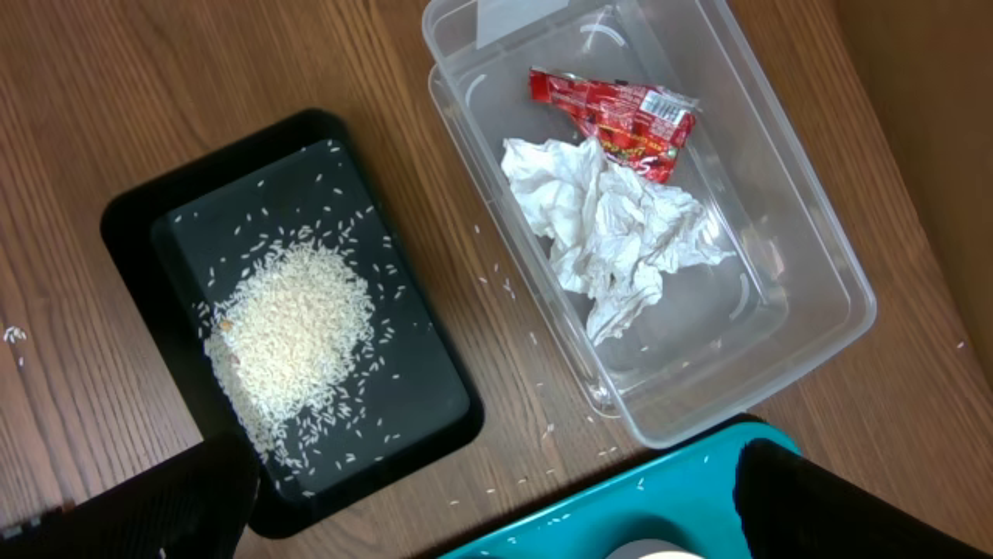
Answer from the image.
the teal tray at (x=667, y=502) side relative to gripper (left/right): Right
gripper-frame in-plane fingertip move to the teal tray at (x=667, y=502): Right: 141 mm and down: 276 mm
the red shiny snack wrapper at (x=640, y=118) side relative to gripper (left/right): Right
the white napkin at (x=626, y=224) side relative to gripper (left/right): Right
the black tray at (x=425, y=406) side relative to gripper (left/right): Left
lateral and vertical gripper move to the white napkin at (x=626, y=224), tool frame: Right: 96 mm and down: 56 mm
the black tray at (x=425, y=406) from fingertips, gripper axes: Left: 58 mm, down: 194 mm and forward: 247 mm
